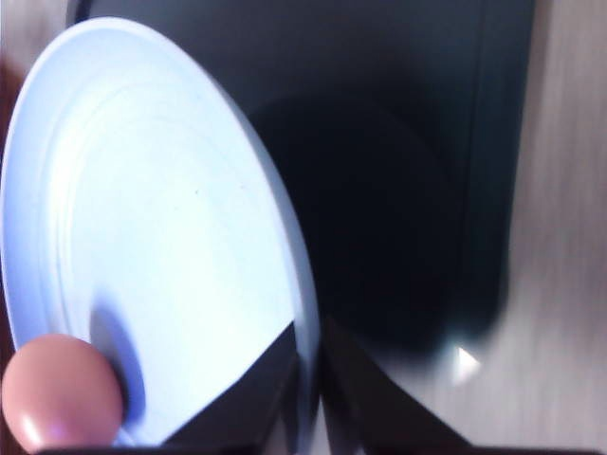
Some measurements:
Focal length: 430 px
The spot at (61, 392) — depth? About 17.8 centimeters.
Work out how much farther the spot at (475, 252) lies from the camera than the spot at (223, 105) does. 2.8 centimeters, approximately.
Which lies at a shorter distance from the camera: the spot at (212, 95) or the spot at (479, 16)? The spot at (212, 95), I think.
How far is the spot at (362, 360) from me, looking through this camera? 9.4 centimeters or so.
